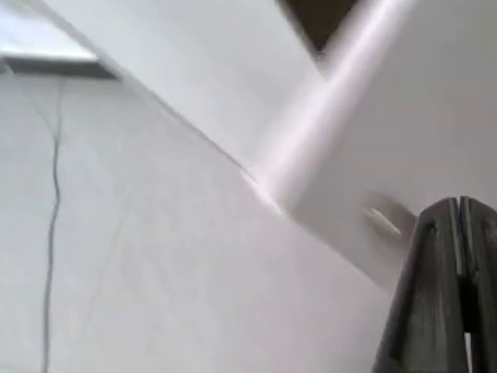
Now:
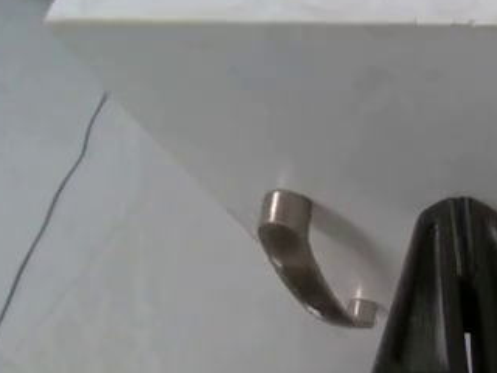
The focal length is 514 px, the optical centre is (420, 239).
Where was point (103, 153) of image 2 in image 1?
[74, 185]
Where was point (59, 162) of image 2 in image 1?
[40, 207]
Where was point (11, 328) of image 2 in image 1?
[58, 354]
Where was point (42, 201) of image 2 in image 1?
[39, 244]
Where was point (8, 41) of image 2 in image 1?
out of view
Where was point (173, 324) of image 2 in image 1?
[189, 298]
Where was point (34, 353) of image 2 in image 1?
[85, 366]
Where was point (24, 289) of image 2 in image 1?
[55, 320]
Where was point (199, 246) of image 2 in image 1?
[186, 228]
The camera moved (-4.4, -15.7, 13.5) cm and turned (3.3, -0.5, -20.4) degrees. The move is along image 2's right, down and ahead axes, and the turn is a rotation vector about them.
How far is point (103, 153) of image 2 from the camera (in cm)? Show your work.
In image 1: (74, 185)
Lens distortion: small
Without the rotation = (74, 185) rotated by (-3.3, 0.5, 20.4) degrees = (119, 100)
Shift in y = 100 − 153 = -53 px
Pixels from centre = 100 − 239 = -139 px
Depth = (focal length × move down − pixels from centre × move ahead) / shift = (514 × (-15.7) − (-139) × 13.5) / (-53) = (-8069.8 − (-1876.5)) / (-53) = -6193.3 / (-53) = 116.9 cm
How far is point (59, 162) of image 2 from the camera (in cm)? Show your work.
In image 1: (40, 207)
Lens distortion: small
Without the rotation = (40, 207) rotated by (-3.3, 0.5, 20.4) degrees = (79, 109)
Shift in y = 109 − 162 = -53 px
Pixels from centre = 109 − 239 = -130 px
Depth = (focal length × move down − pixels from centre × move ahead) / shift = (514 × (-15.7) − (-130) × 13.5) / (-53) = (-8069.8 − (-1755)) / (-53) = -6314.8 / (-53) = 119.1 cm
